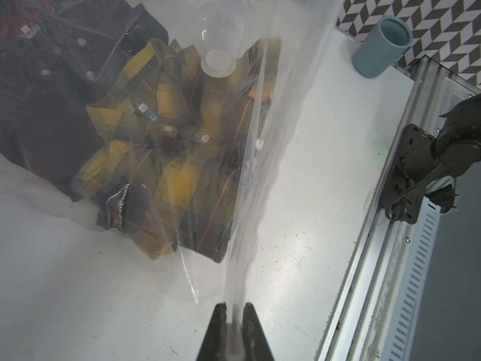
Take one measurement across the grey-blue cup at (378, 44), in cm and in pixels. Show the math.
Physical span ≈ 7.0 cm
Edges: (368, 35), (396, 60)
Span in pixels = √((396 − 368)² + (60 − 35)²) = 38 px
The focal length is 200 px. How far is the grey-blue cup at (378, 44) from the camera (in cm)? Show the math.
Depth = focal length × physical span / span in pixels = 200 × 7.0 / 38 = 36.8 cm
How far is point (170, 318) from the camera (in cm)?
27.3
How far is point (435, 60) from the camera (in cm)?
46.0
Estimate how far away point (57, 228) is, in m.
0.290
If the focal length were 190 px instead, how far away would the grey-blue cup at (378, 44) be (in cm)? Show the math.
Depth = focal length × physical span / span in pixels = 190 × 7.0 / 38 = 35.0 cm
